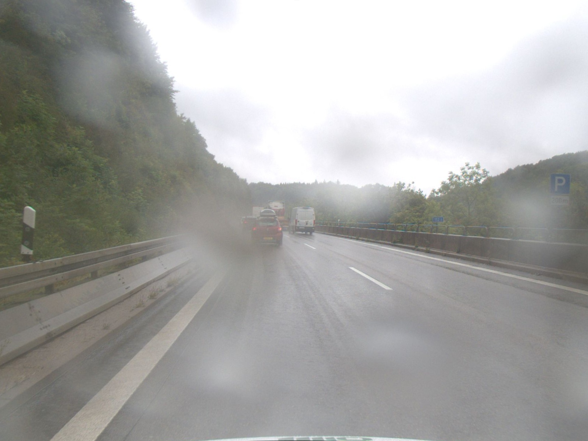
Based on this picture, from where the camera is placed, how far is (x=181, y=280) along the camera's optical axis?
43.6 feet

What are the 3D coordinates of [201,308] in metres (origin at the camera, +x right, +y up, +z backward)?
(-1.57, -1.41, -10.03)

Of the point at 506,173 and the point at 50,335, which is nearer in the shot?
the point at 50,335

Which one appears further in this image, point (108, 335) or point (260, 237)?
point (260, 237)

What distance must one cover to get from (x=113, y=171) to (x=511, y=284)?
64.8 feet

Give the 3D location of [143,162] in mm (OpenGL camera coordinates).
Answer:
(-10189, 3748, -40183)

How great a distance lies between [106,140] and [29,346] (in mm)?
27602

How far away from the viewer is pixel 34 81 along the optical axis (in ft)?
76.2

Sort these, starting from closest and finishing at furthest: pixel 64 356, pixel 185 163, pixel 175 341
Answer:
pixel 64 356 → pixel 175 341 → pixel 185 163

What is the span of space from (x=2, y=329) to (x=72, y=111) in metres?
27.8

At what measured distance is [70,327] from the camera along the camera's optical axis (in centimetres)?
740

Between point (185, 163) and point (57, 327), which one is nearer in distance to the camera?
point (57, 327)

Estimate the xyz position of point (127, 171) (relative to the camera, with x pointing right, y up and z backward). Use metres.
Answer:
(-9.89, 2.80, -35.15)

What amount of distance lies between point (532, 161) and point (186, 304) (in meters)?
11.7

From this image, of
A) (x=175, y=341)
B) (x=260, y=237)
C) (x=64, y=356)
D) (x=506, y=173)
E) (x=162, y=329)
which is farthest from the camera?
(x=260, y=237)

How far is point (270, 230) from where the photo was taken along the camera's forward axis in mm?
31813

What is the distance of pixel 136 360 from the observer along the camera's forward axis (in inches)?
255

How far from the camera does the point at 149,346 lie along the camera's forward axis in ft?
23.1

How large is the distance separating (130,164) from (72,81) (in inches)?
223

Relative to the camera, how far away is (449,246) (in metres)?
27.0

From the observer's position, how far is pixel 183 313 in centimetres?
958

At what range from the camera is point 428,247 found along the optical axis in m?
28.1

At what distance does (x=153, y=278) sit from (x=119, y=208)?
38.6 ft
